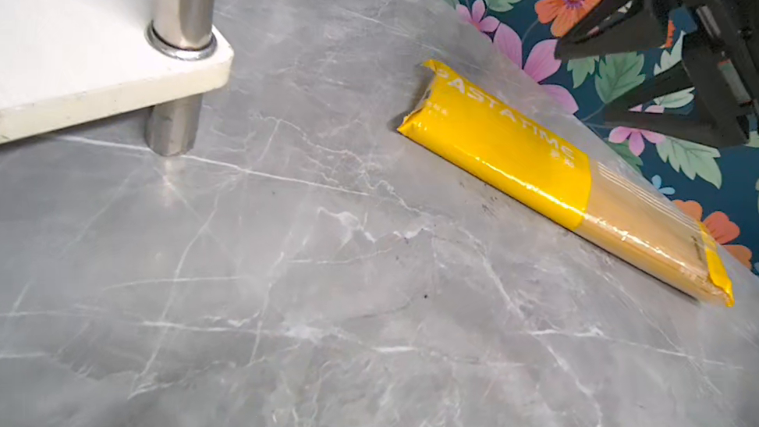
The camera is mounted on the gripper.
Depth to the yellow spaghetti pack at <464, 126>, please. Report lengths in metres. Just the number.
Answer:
0.383
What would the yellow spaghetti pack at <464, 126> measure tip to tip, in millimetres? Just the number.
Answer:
265
